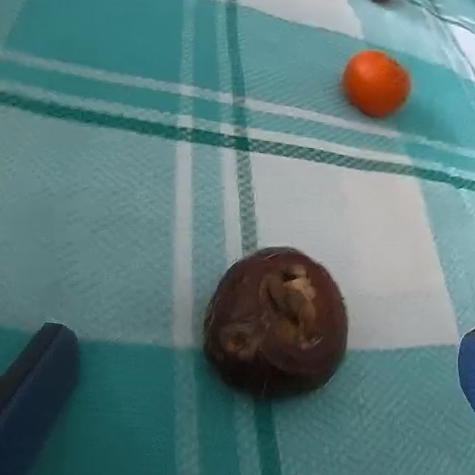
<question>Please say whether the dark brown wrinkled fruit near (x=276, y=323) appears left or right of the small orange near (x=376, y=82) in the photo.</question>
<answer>left</answer>
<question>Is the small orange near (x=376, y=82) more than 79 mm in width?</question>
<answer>nope</answer>
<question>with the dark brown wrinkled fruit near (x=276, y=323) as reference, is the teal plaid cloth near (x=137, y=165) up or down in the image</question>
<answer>up</answer>
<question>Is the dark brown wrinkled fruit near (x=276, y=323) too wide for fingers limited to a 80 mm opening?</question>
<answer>nope</answer>
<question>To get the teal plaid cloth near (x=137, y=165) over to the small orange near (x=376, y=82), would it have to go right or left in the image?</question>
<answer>right</answer>
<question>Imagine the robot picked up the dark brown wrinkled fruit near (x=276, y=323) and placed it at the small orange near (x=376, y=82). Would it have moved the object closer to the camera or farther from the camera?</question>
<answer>farther</answer>
